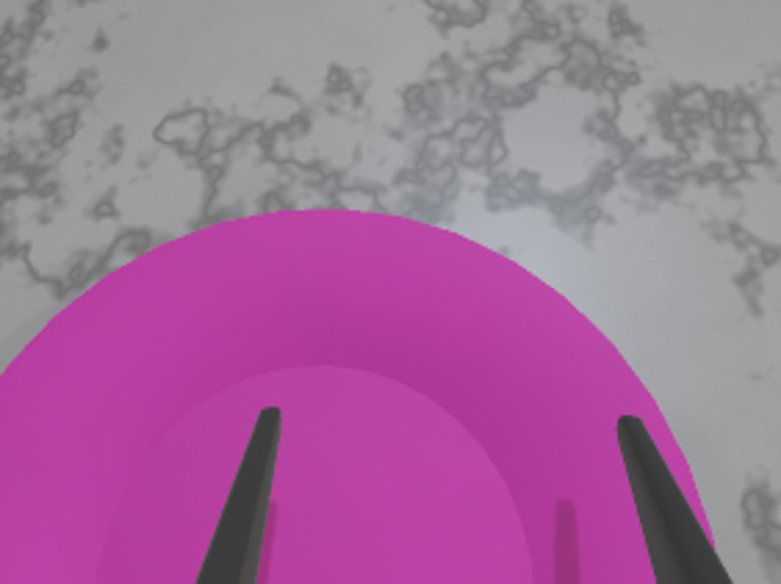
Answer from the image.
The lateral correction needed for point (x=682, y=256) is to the right.
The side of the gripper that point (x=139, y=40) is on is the left.
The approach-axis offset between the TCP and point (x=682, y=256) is 7.0 cm.
